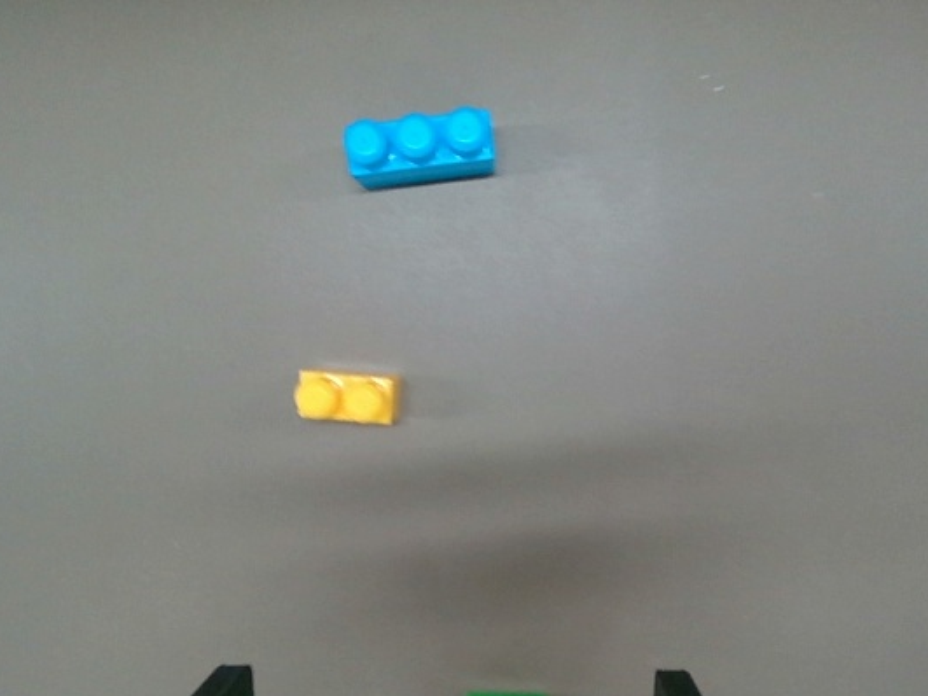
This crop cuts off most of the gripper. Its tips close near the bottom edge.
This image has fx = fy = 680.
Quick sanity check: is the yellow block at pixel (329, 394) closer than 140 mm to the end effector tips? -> No.
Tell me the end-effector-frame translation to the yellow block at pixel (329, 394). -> Left by 103 mm, up by 59 mm, forward by 289 mm.
